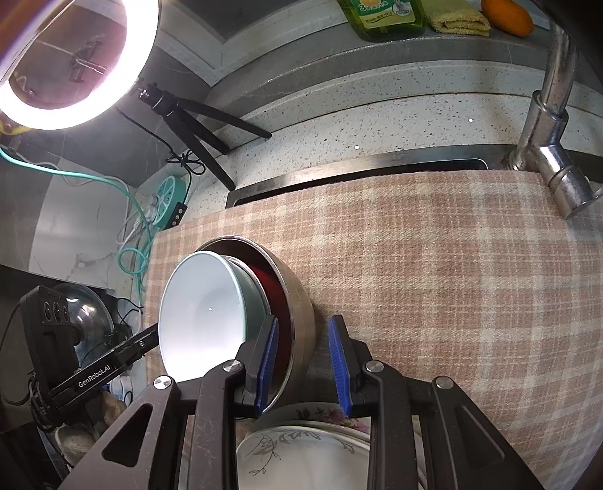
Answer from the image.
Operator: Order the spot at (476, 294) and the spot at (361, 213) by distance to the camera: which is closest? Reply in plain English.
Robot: That would be the spot at (476, 294).
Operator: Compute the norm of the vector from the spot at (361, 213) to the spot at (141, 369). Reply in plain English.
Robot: Looks like 57.6 cm.
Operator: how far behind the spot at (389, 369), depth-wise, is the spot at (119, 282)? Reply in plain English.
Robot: The spot at (119, 282) sits 39.9 cm further back.
